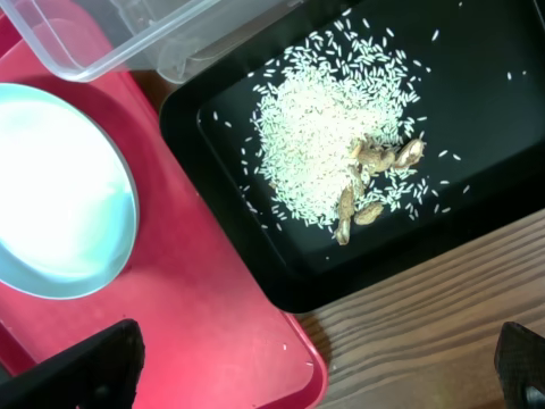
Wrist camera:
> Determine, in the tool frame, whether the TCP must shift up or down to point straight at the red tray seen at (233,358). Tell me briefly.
Go down.
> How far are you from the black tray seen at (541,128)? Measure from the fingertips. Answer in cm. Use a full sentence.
From the fingertips, the distance to the black tray seen at (541,128) comes to 24.6 cm.
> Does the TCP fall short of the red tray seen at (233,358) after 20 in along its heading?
No.
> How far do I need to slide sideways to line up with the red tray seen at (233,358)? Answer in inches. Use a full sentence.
The side-to-side move that centers the gripper on the red tray seen at (233,358) is 3.3 in to the left.
